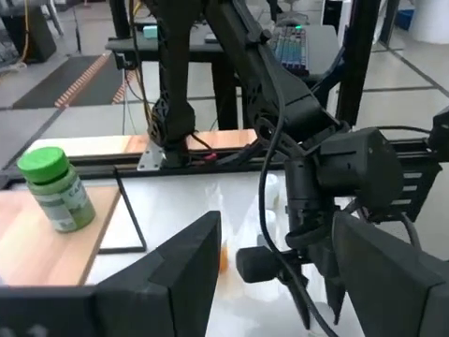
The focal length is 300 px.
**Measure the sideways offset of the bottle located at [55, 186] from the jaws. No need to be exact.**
Left: 221 mm

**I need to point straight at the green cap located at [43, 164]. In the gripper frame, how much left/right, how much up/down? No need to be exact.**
Left: 224 mm / down: 43 mm

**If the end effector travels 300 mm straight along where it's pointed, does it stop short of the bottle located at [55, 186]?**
No

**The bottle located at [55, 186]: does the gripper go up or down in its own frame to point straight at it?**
Down

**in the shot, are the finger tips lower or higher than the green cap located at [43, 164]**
Lower

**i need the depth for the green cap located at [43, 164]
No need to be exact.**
Roughly 310 mm

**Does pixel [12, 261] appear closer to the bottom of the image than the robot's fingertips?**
Yes

